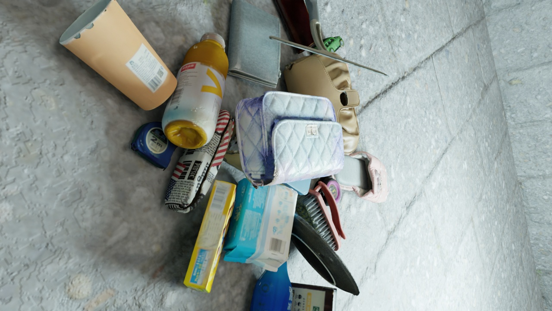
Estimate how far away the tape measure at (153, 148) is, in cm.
52.0
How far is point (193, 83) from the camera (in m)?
0.52
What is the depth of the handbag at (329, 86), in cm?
76.5
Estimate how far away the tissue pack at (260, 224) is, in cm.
61.5
